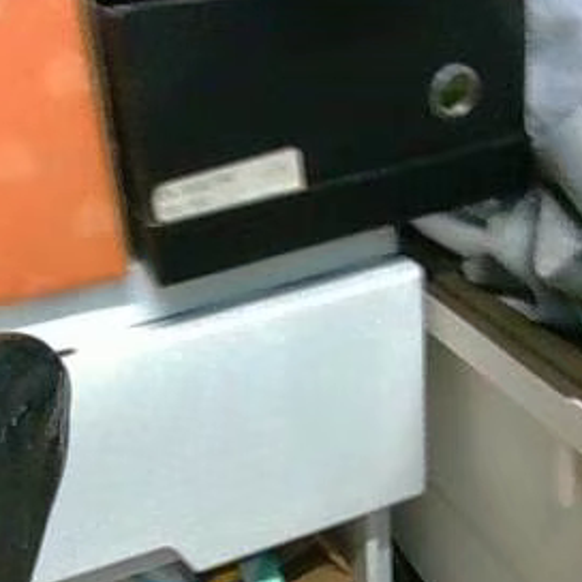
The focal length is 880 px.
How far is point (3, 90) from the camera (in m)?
0.350
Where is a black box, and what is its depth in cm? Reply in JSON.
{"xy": [304, 84], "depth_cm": 37.1}
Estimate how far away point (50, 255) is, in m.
0.382
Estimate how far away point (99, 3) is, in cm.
37.0
